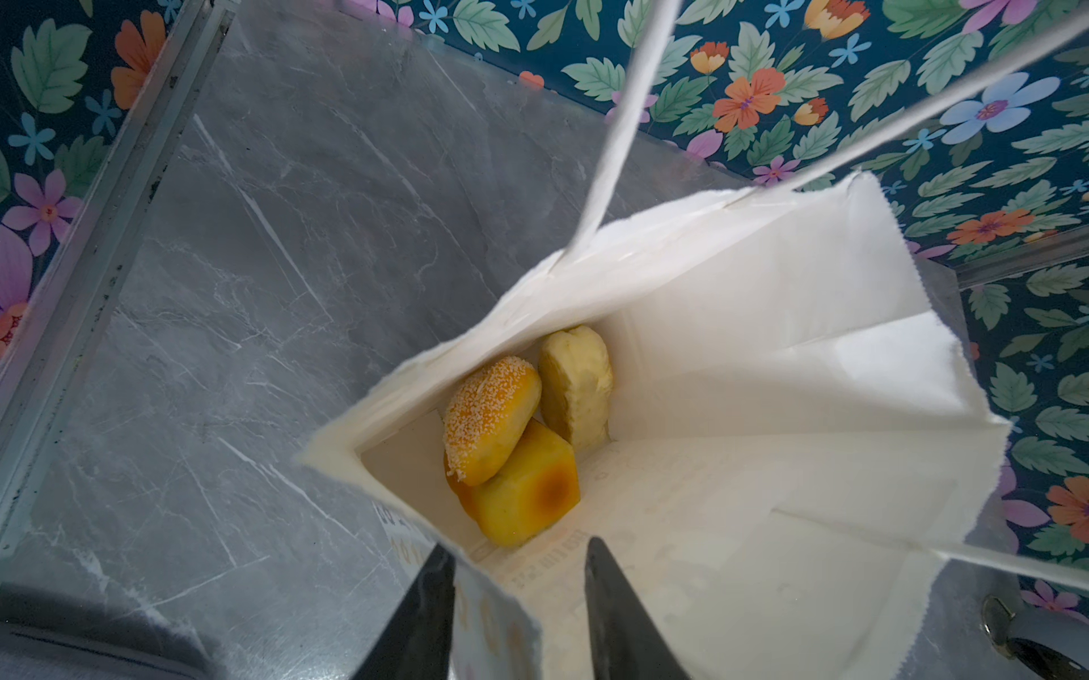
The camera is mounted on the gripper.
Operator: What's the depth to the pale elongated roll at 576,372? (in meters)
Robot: around 0.276 meters
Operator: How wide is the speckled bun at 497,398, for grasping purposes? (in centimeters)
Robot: around 5.1 centimeters
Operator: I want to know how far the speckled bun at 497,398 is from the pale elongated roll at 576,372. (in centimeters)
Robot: around 6.4 centimeters
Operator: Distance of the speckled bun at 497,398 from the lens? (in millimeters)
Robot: around 246 millimeters
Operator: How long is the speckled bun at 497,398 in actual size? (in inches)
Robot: around 3.2 inches
